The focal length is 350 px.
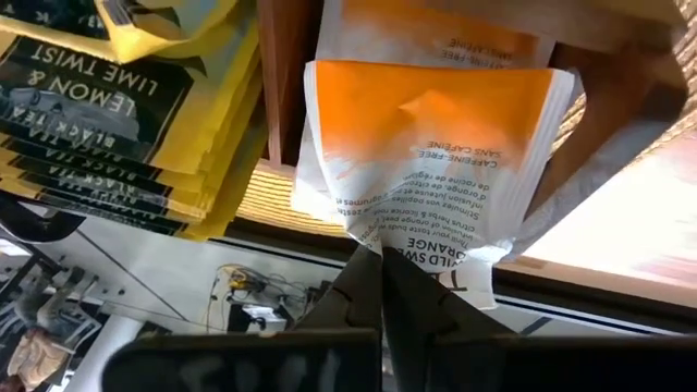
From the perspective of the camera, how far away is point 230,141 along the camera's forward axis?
10.3 cm

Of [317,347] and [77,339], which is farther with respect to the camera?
[77,339]

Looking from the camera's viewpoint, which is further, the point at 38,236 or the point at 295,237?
the point at 38,236

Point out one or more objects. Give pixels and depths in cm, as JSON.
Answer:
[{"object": "white-and-orange tea packet", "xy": [431, 152], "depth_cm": 10.1}]

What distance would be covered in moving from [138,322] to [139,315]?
13.7 centimetres

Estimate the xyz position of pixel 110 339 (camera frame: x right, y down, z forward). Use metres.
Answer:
(-2.560, 1.485, 3.705)

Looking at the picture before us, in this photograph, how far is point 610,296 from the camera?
0.233 meters

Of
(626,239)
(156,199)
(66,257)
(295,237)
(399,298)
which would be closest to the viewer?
(399,298)

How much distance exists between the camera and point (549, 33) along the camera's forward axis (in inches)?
3.01

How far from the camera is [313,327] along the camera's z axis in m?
0.060

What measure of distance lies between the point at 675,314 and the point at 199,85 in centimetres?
30.9

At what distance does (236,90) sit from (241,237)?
182 millimetres

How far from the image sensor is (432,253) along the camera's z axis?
0.109 metres

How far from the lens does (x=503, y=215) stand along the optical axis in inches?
4.14

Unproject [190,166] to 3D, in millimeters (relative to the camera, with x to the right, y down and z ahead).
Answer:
(-43, -9, 93)

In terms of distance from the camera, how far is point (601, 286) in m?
0.228

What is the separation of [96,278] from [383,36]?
406.4cm

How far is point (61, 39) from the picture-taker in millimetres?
83
